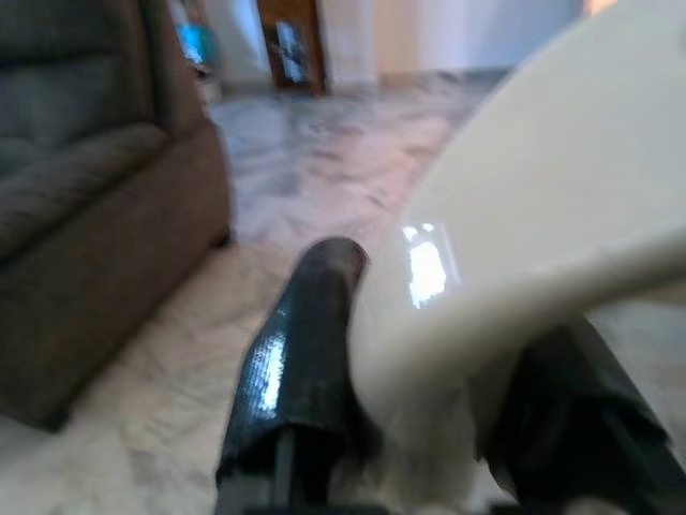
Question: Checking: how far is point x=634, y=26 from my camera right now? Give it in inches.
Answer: 2.5

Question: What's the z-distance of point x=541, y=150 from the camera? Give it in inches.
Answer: 2.7

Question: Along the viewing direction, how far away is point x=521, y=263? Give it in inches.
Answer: 2.5

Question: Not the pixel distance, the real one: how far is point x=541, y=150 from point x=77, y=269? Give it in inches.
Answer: 44.0

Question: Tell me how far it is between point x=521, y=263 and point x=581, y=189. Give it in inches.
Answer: 0.5

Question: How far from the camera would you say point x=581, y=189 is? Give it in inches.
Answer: 2.4

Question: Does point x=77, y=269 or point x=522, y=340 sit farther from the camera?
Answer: point x=77, y=269

